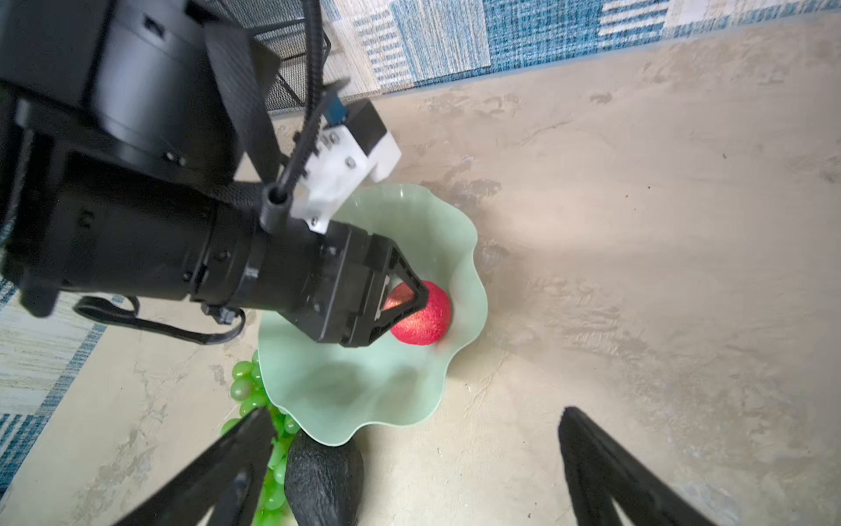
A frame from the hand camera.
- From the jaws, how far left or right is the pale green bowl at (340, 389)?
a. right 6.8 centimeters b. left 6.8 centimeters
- b. left 6.8 centimeters
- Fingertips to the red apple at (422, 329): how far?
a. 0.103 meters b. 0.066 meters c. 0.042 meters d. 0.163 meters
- d. 0.163 meters
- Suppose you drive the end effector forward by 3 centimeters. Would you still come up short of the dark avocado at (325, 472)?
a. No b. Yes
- b. Yes
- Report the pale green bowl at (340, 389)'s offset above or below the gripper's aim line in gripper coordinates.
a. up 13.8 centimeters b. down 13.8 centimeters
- b. down 13.8 centimeters
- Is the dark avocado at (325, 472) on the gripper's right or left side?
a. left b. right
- a. left
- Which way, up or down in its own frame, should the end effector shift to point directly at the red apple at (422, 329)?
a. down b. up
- a. down
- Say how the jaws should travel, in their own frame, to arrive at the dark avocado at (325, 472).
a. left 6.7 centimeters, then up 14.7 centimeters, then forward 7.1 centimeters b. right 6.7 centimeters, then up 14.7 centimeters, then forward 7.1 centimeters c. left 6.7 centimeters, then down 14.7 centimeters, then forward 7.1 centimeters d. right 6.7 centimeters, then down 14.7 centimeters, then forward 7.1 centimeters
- c. left 6.7 centimeters, then down 14.7 centimeters, then forward 7.1 centimeters
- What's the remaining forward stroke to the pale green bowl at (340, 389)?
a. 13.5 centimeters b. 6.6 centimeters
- a. 13.5 centimeters
